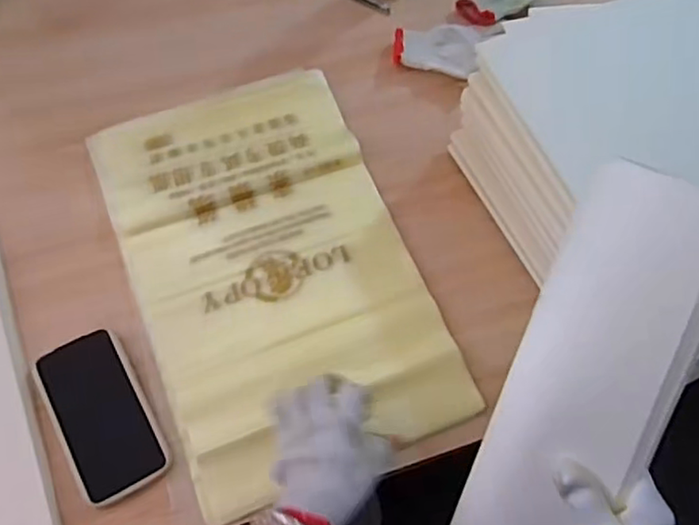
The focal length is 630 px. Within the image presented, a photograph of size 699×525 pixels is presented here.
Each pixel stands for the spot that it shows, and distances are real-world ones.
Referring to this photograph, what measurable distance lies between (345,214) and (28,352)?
0.36m

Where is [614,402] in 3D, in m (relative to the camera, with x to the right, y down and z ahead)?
(0.191, 0.100, 0.448)

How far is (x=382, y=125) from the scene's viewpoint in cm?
80.6

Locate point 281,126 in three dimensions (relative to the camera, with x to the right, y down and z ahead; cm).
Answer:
(-8.4, -16.7, 77.9)

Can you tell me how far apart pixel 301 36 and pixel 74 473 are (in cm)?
61.1

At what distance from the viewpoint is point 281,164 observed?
0.74 meters

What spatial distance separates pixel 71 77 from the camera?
833 mm

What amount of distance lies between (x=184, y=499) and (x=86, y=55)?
0.58m

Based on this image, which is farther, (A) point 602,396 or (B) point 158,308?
(B) point 158,308

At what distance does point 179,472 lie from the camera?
0.61 metres

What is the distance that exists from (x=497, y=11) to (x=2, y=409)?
766 millimetres

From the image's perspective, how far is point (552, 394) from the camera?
1.578 feet

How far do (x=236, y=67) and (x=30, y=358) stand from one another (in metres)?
0.46

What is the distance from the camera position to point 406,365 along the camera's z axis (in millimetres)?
648

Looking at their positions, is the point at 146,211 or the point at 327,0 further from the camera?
the point at 327,0

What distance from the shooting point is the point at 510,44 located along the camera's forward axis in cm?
65.4

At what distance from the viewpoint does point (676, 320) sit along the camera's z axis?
41.1cm

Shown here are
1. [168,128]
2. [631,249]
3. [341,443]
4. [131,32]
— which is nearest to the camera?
[631,249]

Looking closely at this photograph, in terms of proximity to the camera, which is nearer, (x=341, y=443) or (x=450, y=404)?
(x=341, y=443)

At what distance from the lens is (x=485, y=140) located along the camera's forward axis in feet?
2.29

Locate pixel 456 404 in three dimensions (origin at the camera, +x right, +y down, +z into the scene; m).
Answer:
(0.108, 0.143, 0.628)

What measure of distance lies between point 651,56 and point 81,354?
25.64 inches

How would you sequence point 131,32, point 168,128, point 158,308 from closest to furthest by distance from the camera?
point 158,308
point 168,128
point 131,32
